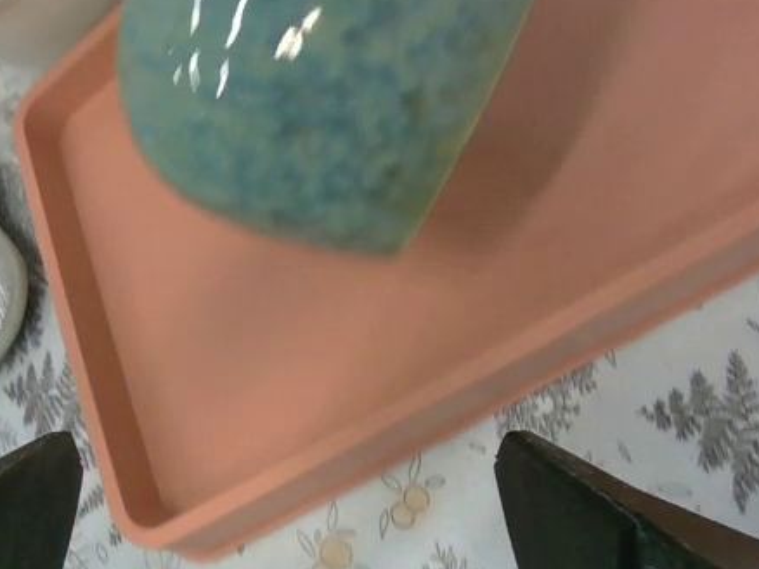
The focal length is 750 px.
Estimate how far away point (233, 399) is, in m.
0.290
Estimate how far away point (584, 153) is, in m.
0.247
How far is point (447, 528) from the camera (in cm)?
26.0
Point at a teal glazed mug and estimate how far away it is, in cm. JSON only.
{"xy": [317, 44], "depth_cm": 15.6}
